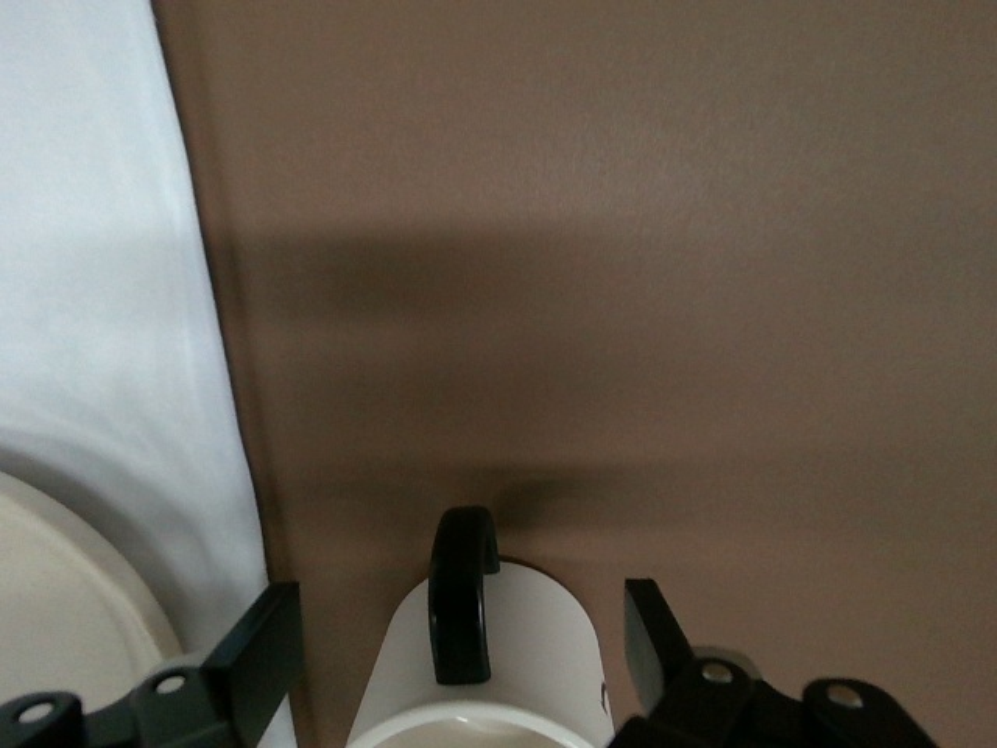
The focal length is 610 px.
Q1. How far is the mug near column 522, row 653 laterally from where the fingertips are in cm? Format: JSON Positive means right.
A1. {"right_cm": 1.8}

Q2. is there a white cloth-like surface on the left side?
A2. yes, there's a white cloth-like surface on the left.

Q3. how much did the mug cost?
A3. can't tell from the photo

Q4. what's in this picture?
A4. a white mug with a black handle sits on a brown surface between two black gripper fingers, with part of a round cream-colored object on a white cloth to the left.

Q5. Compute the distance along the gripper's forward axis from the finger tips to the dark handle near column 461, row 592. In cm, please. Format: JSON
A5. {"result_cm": 0.7}

